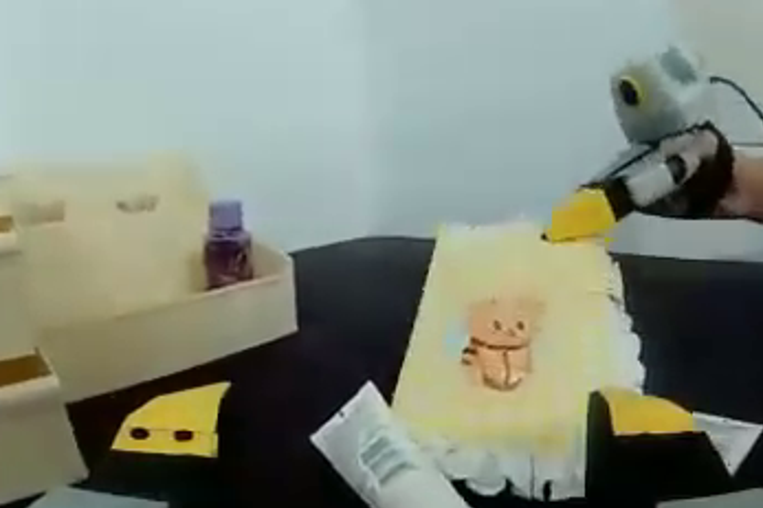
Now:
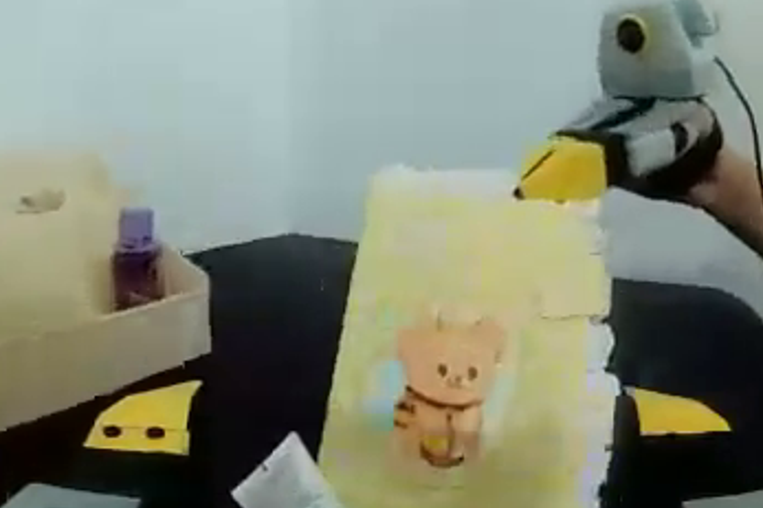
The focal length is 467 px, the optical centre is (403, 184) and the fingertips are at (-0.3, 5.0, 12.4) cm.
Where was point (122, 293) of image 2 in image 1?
[212, 276]
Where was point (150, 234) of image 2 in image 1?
[240, 224]
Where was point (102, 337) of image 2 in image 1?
[194, 314]
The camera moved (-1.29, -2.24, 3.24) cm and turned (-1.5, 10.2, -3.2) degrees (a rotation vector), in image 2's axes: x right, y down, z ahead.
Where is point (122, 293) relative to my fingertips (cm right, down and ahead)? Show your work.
In image 1: (212, 276)
Lens distortion: too large to triangulate
Estimated depth ≈ 28.2 cm
Right of the camera ≈ -20.0 cm
Down from the camera ≈ 7.7 cm
Offset = (right, down, depth) - fingertips = (-20.0, 7.7, 28.2) - (-0.3, 5.0, 12.4) = (-19.7, 2.7, 15.8) cm
Would closing now pinch that exact spot? no
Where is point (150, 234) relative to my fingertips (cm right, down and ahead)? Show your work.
In image 1: (240, 224)
Lens distortion: too large to triangulate
Estimated depth ≈ 29.2 cm
Right of the camera ≈ -17.7 cm
Down from the camera ≈ 3.5 cm
Offset = (right, down, depth) - fingertips = (-17.7, 3.5, 29.2) - (-0.3, 5.0, 12.4) = (-17.4, -1.5, 16.8) cm
Would closing now pinch that exact spot? no
